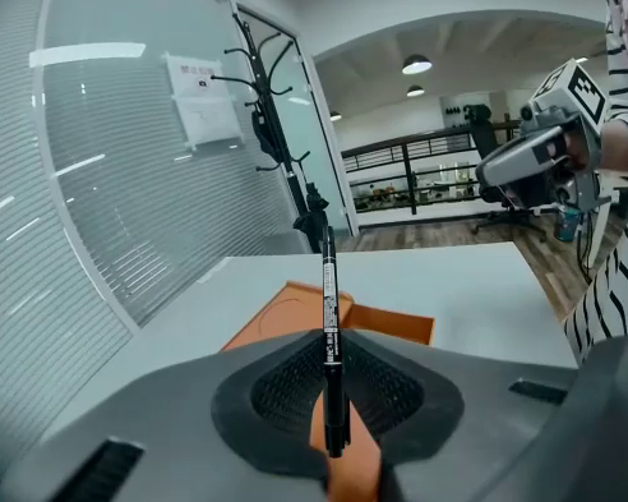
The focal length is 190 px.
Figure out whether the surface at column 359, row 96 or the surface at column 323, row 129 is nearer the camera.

the surface at column 323, row 129

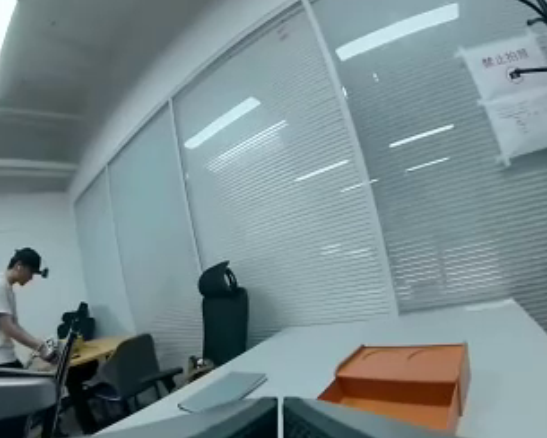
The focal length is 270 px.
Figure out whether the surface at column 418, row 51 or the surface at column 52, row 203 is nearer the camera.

the surface at column 418, row 51

